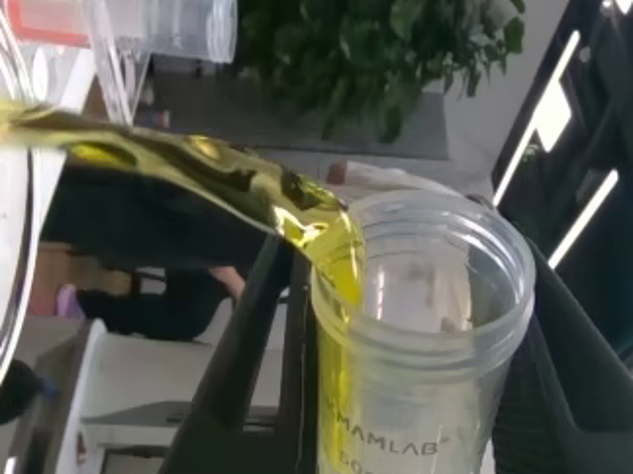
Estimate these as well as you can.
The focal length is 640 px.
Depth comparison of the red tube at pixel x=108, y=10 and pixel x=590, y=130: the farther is pixel x=590, y=130.
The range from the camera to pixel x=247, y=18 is 287 cm.
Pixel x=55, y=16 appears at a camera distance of 28 cm.
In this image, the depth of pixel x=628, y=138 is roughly 473 cm.
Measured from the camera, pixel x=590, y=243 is 511 cm away.
